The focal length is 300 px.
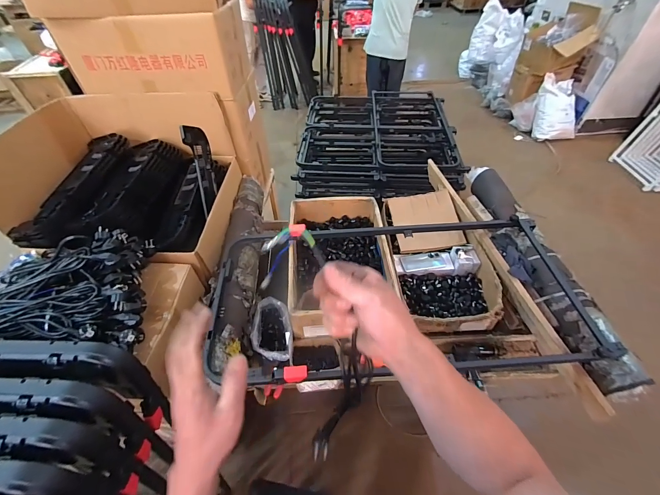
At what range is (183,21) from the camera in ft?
3.032

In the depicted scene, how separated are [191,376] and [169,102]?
3.728 ft

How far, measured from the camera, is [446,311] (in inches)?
40.69

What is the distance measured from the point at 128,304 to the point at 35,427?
0.284 meters

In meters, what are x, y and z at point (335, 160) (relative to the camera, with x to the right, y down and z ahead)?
(0.046, -0.675, 2.308)

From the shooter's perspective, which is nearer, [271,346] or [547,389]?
[271,346]

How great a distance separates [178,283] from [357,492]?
1.198 metres

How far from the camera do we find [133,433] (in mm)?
661

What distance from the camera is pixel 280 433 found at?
4.567ft

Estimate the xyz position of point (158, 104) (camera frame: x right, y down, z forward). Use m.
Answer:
(-0.647, -0.539, 1.125)

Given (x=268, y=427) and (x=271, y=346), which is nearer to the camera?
(x=271, y=346)

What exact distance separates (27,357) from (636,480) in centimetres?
203.2

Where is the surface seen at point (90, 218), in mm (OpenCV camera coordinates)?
(-735, -90, 916)

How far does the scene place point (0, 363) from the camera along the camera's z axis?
0.607 m

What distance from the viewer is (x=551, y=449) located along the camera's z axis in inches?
57.29

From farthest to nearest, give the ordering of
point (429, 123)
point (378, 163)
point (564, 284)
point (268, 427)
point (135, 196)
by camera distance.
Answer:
1. point (429, 123)
2. point (378, 163)
3. point (268, 427)
4. point (135, 196)
5. point (564, 284)

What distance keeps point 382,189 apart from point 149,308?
4.770ft

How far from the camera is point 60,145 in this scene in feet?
3.467

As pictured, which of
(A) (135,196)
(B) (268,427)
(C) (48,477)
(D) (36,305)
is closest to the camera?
(C) (48,477)

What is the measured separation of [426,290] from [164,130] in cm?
120.2

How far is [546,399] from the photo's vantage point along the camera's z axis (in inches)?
57.85

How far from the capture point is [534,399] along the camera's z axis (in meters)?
1.502
